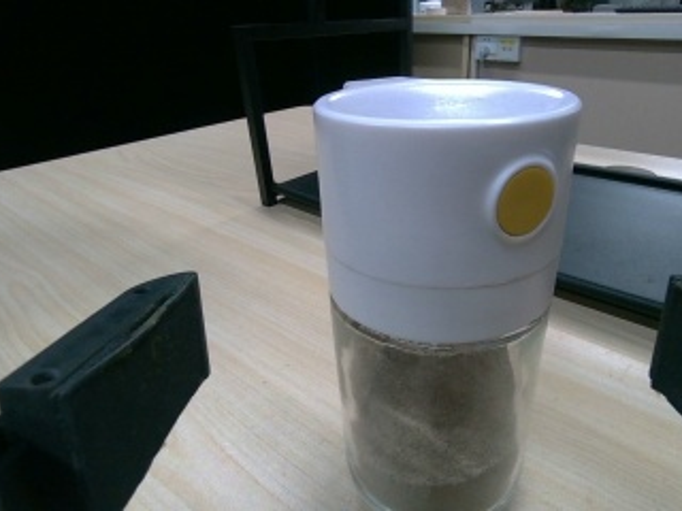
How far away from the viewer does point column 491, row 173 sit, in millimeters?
Somewhere near 90 mm.

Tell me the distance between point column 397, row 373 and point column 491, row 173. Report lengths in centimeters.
Roughly 5.8 cm.

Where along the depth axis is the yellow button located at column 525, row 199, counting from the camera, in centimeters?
Its depth is about 9.4 cm.

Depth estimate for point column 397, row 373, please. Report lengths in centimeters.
Somewhere near 12.1 cm.

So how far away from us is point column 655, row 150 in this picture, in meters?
About 1.383 m.

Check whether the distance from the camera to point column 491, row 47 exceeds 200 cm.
No.

